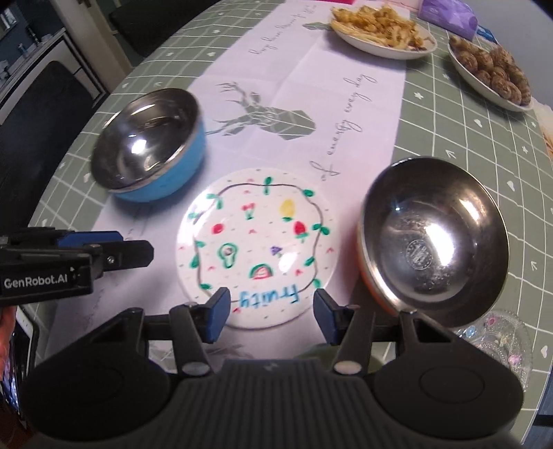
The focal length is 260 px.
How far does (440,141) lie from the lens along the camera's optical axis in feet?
0.85

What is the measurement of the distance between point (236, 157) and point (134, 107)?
0.14 meters

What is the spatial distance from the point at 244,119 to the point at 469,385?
0.32 m

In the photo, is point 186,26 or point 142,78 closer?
point 142,78

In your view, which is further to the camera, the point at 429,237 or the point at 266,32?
the point at 266,32

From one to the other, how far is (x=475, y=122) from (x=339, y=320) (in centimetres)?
37.4

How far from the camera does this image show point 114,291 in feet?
0.78

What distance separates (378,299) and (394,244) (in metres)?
0.05

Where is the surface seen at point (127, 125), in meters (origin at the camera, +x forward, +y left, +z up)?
(0.244, 0.167, 0.123)

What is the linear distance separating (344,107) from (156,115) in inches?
8.83

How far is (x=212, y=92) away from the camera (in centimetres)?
32.5

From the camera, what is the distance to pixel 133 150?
247 mm

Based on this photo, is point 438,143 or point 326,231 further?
point 438,143

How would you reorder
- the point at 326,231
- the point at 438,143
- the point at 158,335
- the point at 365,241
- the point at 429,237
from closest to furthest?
the point at 158,335 < the point at 365,241 < the point at 429,237 < the point at 326,231 < the point at 438,143

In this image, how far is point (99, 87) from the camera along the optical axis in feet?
4.57

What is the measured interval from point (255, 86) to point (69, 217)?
1.057ft

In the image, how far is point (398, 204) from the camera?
7.29 inches

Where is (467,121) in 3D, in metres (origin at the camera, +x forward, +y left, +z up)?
(0.267, -0.277, 0.159)

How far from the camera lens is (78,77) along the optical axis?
1194mm

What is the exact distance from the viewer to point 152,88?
35.3cm

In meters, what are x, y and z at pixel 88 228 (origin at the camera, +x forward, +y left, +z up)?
(0.270, 0.236, 0.006)

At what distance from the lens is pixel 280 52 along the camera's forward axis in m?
0.35

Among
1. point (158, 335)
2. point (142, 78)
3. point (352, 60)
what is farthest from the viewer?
point (142, 78)
